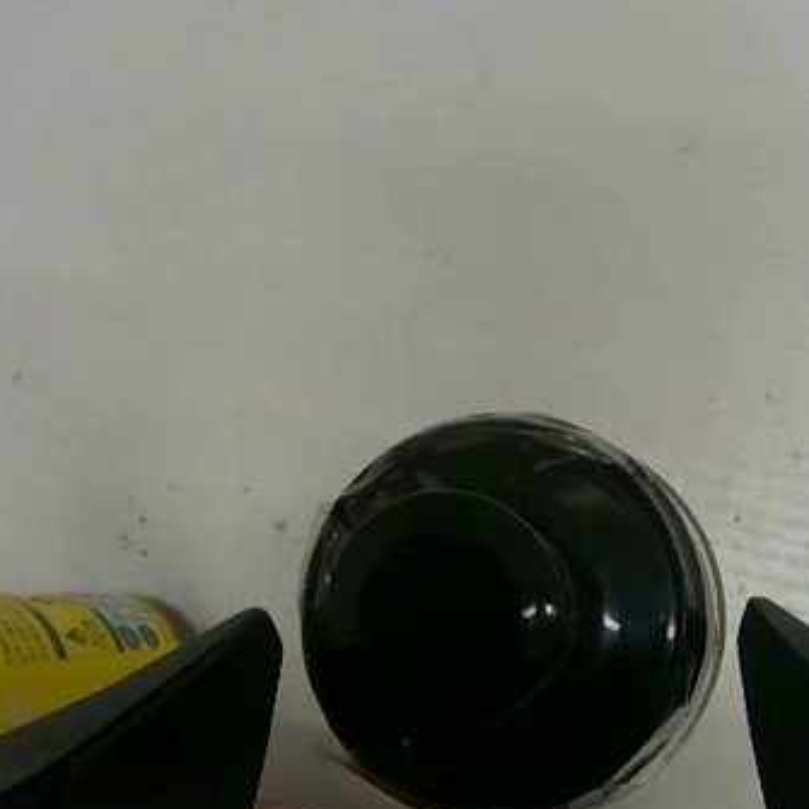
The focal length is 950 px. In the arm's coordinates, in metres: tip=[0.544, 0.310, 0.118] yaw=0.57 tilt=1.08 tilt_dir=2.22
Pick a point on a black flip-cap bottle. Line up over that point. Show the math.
Black flip-cap bottle: pixel (515, 609)
Where the gripper would land: (506, 626)
Offset right in the picture ≈ 0.011 m
Offset up in the picture ≈ -0.003 m
Picture right, in the arm's axes = (cos(yaw), sin(yaw)) = (cos(0.57), sin(0.57)) = (0.842, 0.540)
Picture up, in the arm's axes = (-sin(yaw), cos(yaw)) = (-0.540, 0.842)
Move = offset right × picture right + offset up × picture up = 0.011 × (0.842, 0.540) + (-0.003) × (-0.540, 0.842) = (0.011, 0.003) m
Goal = tip + move = (0.544, 0.310) + (0.011, 0.003) = (0.555, 0.313) m
Length of the move = √(0.011² + 0.003²) = 0.011 m
Already lined up (within 0.02 m)? 0.011 < 0.02, so yes
